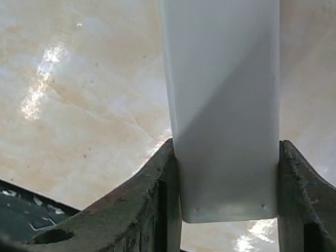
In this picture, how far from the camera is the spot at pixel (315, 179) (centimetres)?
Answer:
Its depth is about 10.3 centimetres.
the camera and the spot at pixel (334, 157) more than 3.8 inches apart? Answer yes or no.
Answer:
Yes.
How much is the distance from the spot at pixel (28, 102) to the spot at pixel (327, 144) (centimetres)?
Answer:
The distance is about 12.0 centimetres.
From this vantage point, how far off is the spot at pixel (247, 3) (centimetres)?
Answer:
It's 9.8 centimetres away.
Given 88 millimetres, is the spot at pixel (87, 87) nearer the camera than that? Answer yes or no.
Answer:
No.
